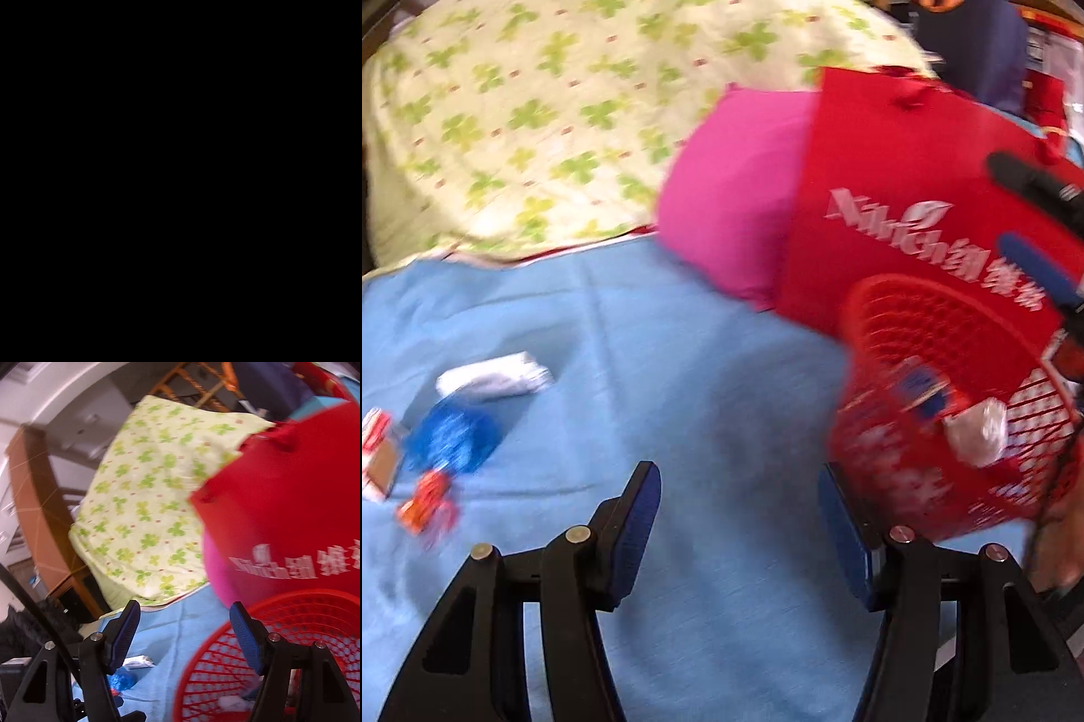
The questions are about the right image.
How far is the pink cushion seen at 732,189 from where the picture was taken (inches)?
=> 16.3 inches
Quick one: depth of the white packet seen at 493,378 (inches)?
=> 11.2 inches
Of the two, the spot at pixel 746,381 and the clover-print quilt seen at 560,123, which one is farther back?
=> the clover-print quilt seen at 560,123
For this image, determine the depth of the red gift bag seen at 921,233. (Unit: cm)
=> 26.3 centimetres
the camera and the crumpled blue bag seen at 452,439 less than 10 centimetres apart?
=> no
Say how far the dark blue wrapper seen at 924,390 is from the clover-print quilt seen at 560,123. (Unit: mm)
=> 949 millimetres
